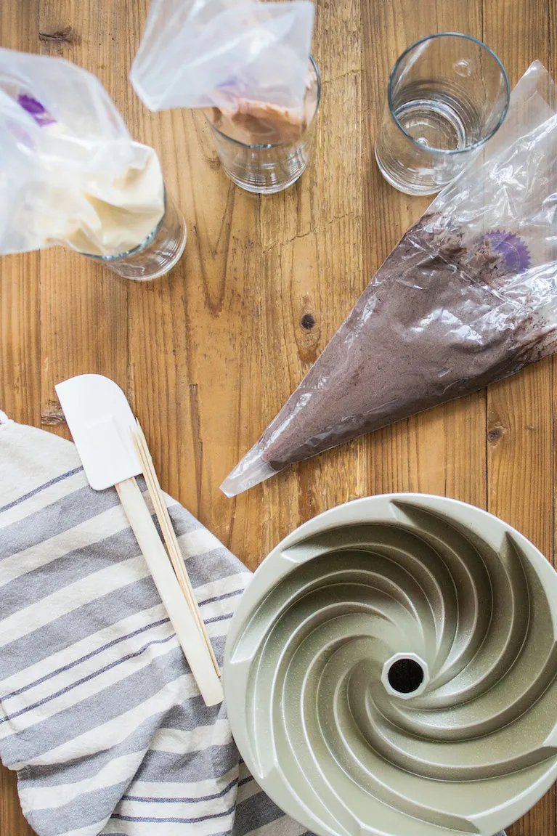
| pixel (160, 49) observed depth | 518 mm |
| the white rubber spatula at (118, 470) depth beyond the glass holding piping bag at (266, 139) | 84 mm |
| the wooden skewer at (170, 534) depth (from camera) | 625 mm |
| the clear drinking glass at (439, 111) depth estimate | 624 mm |
